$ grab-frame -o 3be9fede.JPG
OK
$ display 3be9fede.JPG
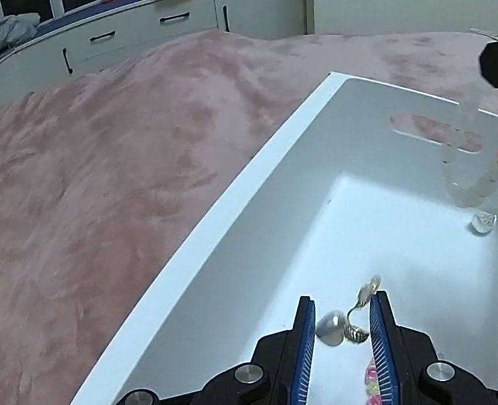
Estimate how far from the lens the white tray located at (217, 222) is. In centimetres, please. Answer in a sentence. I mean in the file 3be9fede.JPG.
The depth is 15.9 centimetres.
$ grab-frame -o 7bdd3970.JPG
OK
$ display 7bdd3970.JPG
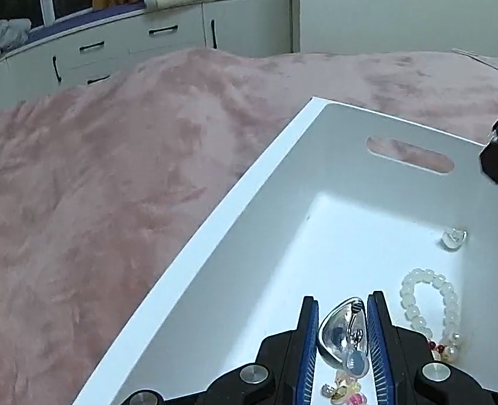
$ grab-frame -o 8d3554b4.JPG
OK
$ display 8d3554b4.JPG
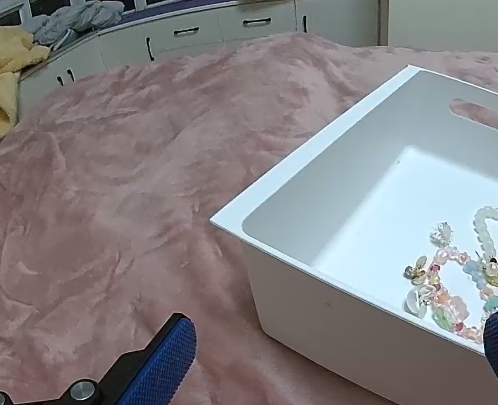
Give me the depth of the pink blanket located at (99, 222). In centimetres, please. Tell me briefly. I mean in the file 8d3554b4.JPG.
39.4 centimetres.
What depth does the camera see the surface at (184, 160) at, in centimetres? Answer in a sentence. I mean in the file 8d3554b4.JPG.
I'd estimate 38.3 centimetres.
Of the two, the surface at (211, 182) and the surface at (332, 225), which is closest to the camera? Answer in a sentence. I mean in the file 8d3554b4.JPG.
That's the surface at (332, 225).
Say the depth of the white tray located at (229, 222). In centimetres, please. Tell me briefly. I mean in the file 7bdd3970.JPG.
Estimated at 18.8 centimetres.
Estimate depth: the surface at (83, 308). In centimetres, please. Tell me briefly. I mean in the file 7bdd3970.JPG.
About 24.1 centimetres from the camera.
